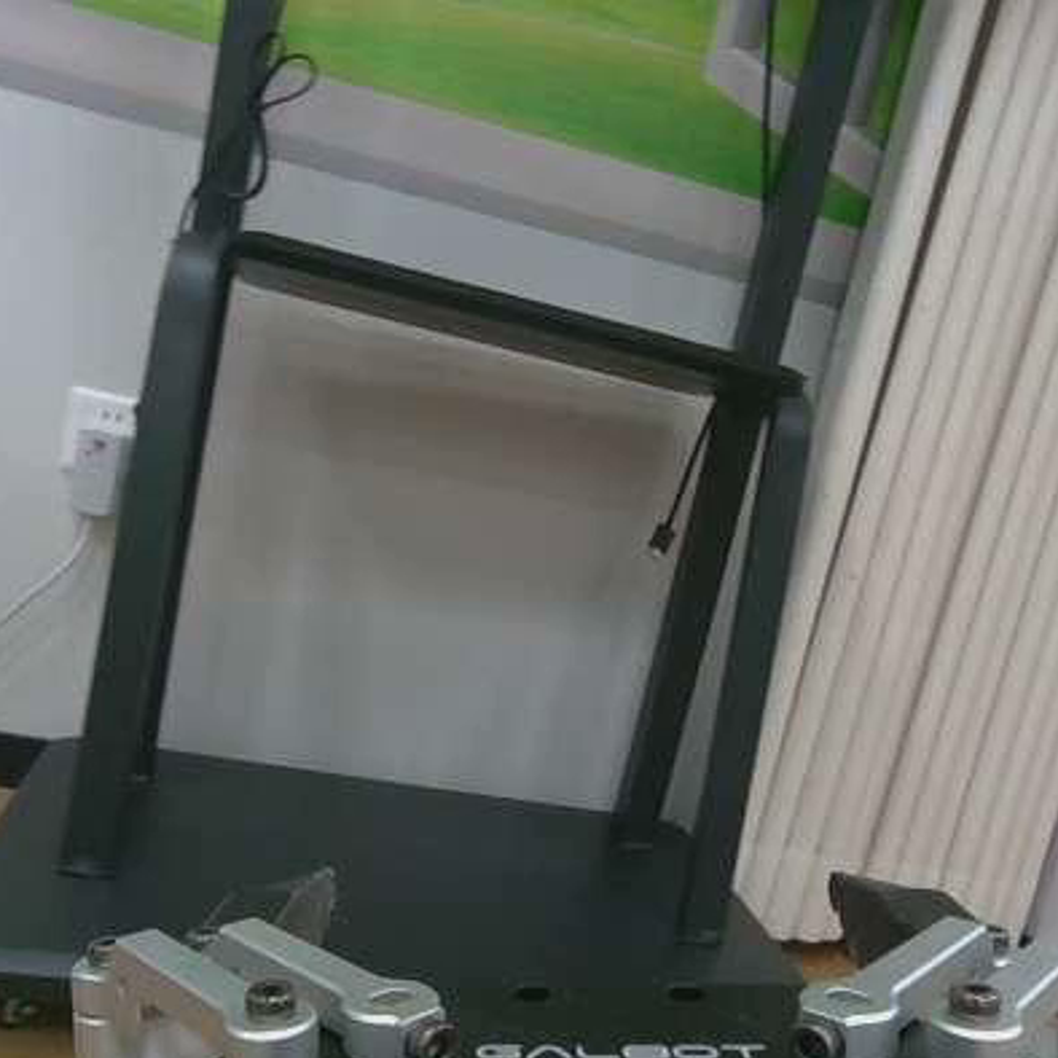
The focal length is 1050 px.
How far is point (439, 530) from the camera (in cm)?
113.9
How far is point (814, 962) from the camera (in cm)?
113.5
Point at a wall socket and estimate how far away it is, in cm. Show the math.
Location: (100, 422)
Edges: (85, 512), (105, 393)
Span in the image = √((105 - 85)² + (512 - 393)²) = 121 px
Actual span ≈ 12.2 cm
Depth = focal length · actual span / span in the image = 1050 · 12.2 / 121 = 105.9 cm
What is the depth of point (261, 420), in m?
1.082
